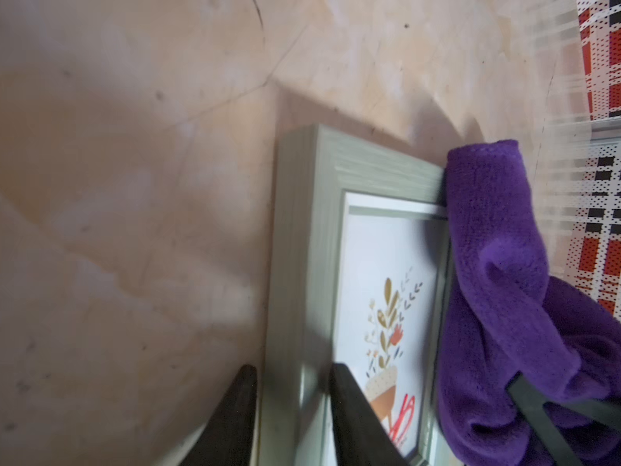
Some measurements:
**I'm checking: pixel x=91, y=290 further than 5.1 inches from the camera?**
no

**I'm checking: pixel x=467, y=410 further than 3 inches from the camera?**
yes

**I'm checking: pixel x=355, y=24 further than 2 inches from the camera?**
yes

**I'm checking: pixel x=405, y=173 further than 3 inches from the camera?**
yes

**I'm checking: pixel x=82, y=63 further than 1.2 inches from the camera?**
yes

